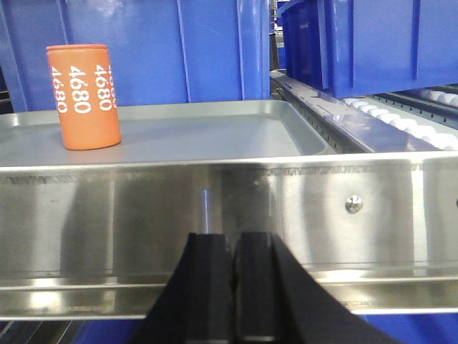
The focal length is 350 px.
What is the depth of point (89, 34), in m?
0.422
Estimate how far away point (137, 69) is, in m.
0.433
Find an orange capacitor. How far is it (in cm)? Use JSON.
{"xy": [83, 97], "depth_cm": 27.8}
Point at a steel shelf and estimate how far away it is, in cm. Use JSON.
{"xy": [229, 208], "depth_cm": 20.2}
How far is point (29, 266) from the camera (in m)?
0.195
